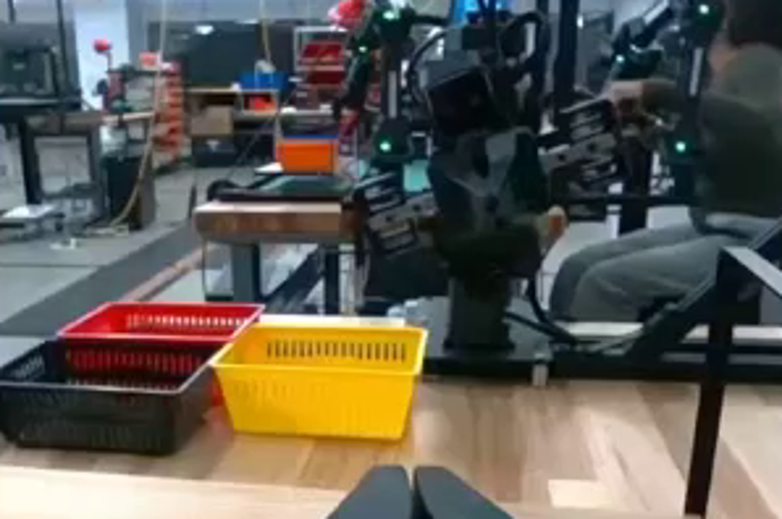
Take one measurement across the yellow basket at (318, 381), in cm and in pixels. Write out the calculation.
Real span ≈ 14.3 cm
Edges: (218, 378), (415, 384)
Span in the image = sqrt((415 - 218)^2 + (384 - 378)^2) = 197 px
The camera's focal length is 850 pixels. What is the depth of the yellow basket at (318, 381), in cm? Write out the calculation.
Depth = focal length * real span / span in the image = 850 * 14.3 / 197 = 61.7 cm
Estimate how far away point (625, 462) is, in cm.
57.8
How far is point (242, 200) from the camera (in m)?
1.82
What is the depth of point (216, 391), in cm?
68.0
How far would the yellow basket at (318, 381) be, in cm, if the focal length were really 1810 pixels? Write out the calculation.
Depth = focal length * real span / span in the image = 1810 * 14.3 / 197 = 131.4 cm
